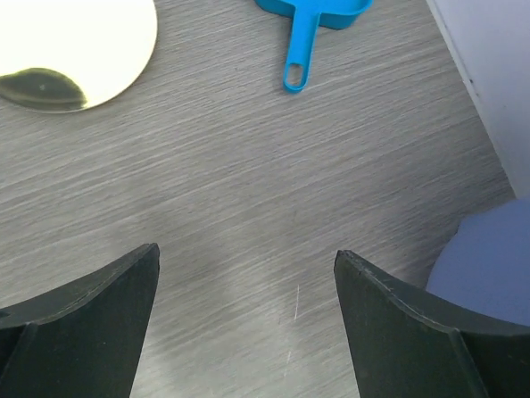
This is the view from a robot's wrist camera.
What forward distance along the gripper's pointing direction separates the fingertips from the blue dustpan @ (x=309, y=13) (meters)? 0.245 meters.
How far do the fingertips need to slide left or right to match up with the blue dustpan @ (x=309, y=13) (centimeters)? Right 5.1 centimeters.
